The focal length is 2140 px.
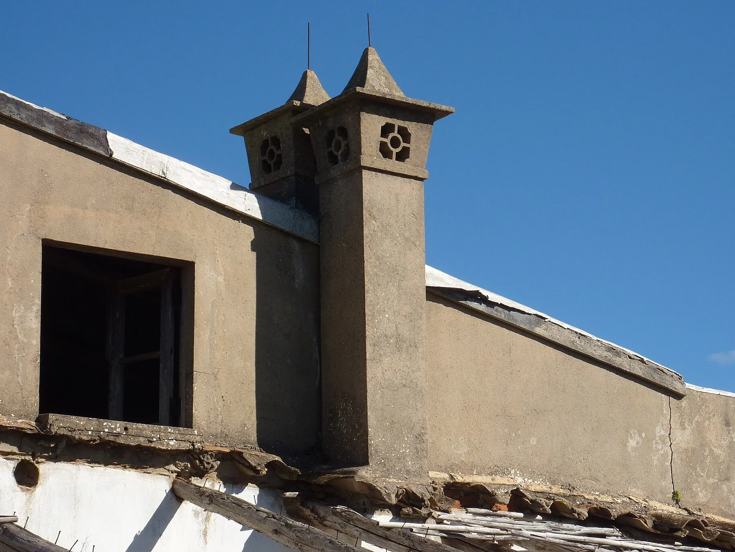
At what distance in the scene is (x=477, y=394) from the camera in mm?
17396

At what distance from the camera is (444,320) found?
56.4 feet

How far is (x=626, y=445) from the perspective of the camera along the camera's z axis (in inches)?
764

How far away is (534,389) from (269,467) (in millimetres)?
4040

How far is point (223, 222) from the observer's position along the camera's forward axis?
1534 cm

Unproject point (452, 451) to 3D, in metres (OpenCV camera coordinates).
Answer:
(0.67, 1.37, 16.79)

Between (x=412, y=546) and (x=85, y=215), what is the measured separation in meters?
3.09

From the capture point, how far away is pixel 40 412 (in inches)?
848

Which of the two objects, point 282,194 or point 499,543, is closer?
point 499,543

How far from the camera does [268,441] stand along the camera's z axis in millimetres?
15293

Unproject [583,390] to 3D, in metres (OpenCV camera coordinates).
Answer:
(1.91, 1.01, 19.01)

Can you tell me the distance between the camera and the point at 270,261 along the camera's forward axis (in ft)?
52.2

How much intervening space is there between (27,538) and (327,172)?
7556 millimetres

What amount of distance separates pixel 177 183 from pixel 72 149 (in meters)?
1.04

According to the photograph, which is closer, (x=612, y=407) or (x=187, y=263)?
(x=187, y=263)

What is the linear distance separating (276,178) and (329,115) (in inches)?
43.2

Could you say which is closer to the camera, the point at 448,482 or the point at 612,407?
the point at 448,482

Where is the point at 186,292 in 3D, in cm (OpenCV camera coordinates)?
(-126, 12, 1495)

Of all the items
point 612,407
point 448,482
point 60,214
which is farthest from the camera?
point 612,407

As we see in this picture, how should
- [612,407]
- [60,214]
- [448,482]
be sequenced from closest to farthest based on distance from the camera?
[60,214] < [448,482] < [612,407]

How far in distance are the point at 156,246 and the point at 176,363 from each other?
1794 millimetres

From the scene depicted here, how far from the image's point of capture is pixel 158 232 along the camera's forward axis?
47.7ft

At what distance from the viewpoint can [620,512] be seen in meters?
17.9
